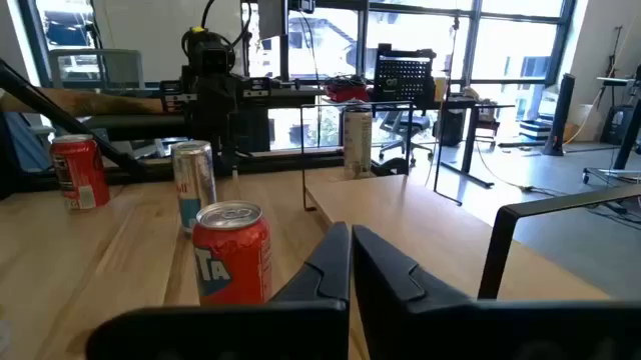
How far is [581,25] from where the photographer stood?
171.49 inches

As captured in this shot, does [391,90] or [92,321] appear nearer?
[92,321]

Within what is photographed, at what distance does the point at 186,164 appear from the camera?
43.0cm

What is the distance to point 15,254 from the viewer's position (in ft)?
1.40

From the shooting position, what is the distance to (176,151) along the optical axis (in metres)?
0.43

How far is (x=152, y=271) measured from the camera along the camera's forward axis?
397mm

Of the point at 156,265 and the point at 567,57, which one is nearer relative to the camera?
the point at 156,265

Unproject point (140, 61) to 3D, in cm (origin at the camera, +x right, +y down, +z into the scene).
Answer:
(-126.1, -82.0, 218.0)

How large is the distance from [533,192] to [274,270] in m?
3.24

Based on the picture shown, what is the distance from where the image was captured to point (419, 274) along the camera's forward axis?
0.07m

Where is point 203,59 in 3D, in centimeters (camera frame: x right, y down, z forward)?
(-20.6, -20.5, 53.9)

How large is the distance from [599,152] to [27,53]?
6477mm

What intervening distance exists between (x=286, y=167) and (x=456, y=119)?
3.42 m

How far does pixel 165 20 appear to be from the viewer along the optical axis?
9.883ft

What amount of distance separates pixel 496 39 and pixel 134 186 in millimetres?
4908

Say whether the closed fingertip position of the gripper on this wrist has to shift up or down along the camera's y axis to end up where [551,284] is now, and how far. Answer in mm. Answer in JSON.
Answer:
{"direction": "down", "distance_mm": 82}

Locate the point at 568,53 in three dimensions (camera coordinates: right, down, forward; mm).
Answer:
(3365, -1813, 4516)

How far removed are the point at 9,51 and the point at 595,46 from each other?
674.1cm

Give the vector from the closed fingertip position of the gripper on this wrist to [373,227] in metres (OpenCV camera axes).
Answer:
(0.049, 0.040, 0.316)

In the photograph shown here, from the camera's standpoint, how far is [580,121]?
4.75m

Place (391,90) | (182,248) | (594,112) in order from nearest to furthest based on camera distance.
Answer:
1. (182,248)
2. (391,90)
3. (594,112)

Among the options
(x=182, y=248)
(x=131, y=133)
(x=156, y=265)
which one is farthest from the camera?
(x=131, y=133)

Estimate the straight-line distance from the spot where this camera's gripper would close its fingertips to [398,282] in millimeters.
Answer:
44

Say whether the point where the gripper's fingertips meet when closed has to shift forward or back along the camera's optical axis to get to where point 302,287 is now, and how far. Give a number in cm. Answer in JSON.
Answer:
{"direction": "back", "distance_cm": 4.6}

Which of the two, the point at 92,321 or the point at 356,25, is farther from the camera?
the point at 356,25

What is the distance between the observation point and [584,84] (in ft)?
15.29

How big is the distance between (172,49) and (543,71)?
484.6 centimetres
